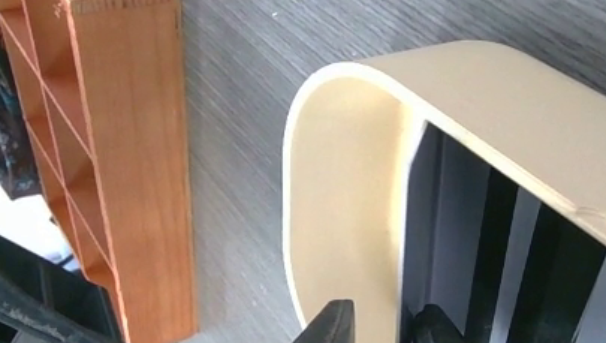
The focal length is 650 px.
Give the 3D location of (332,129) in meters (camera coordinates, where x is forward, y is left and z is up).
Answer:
(0.162, -0.008, 0.010)

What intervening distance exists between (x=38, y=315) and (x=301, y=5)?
126 mm

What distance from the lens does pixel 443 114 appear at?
110 mm

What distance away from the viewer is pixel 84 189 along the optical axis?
450 mm

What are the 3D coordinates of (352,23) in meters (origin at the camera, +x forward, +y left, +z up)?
(0.201, -0.016, 0.044)

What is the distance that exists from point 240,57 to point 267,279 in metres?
0.11

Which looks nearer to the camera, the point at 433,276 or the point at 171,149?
the point at 433,276

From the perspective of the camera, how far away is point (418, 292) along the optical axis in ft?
0.47

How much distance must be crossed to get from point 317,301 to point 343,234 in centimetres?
2.1

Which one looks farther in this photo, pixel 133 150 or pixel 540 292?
pixel 133 150

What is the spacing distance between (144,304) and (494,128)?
355 millimetres

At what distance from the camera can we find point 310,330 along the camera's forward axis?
0.12m

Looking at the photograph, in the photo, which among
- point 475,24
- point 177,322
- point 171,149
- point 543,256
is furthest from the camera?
point 177,322

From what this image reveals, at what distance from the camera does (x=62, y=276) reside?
0.25 m

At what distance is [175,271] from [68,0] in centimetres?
18.7

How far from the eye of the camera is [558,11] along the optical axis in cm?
13.5

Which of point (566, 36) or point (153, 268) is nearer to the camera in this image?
point (566, 36)

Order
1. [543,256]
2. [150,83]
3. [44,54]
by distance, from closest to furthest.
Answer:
[543,256] < [150,83] < [44,54]

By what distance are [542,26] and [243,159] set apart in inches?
7.29

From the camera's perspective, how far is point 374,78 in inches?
4.90

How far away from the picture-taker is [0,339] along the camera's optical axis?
0.24m

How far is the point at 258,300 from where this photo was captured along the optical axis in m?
0.35

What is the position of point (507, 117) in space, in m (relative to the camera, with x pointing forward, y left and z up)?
(0.111, -0.036, 0.009)
